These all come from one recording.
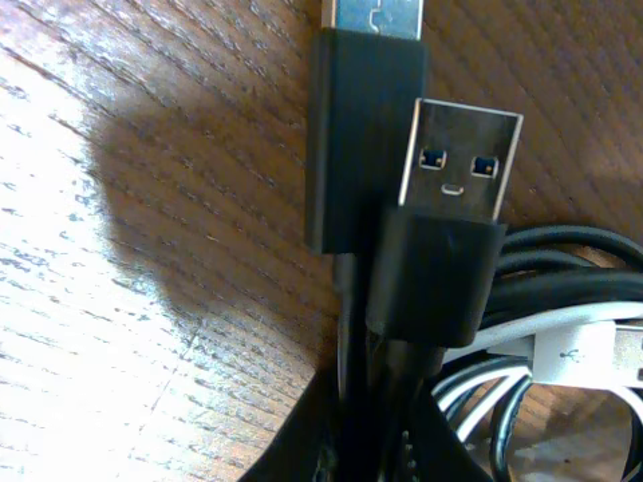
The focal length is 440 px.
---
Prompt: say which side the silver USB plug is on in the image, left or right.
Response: Right

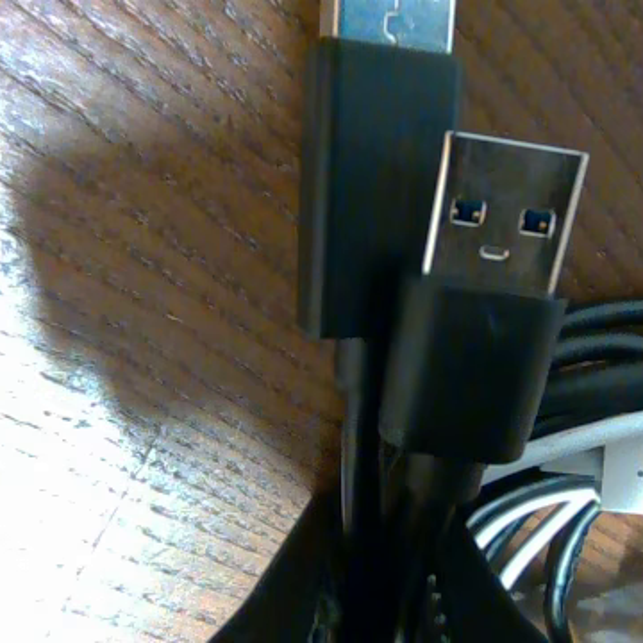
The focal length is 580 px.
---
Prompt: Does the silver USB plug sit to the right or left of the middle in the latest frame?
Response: Right

